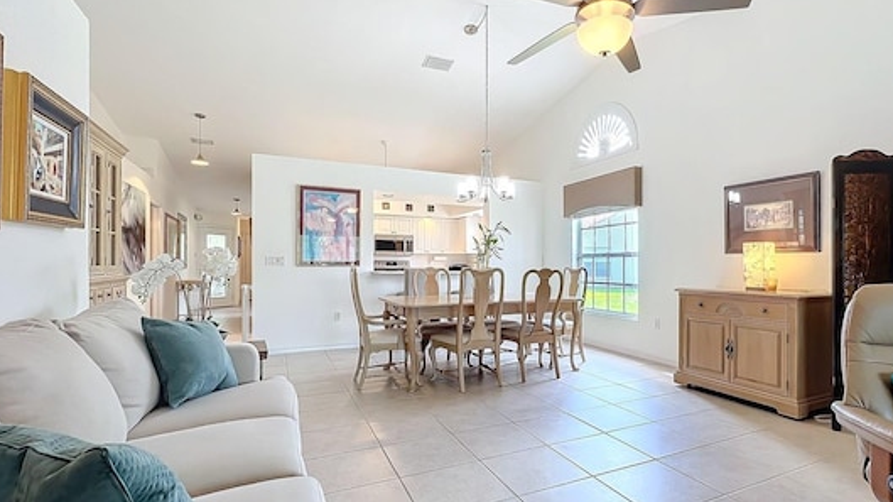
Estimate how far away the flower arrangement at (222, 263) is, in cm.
352.7
